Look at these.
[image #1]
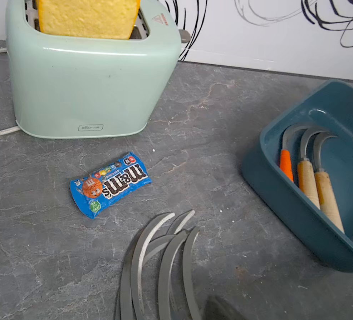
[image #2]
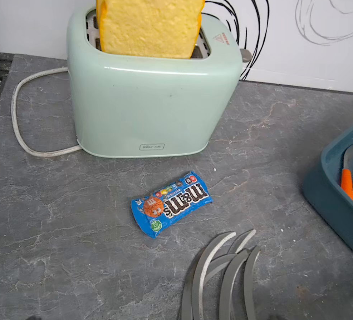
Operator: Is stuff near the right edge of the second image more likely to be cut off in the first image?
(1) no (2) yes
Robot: (1)
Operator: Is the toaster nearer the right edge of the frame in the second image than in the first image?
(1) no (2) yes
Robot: (2)
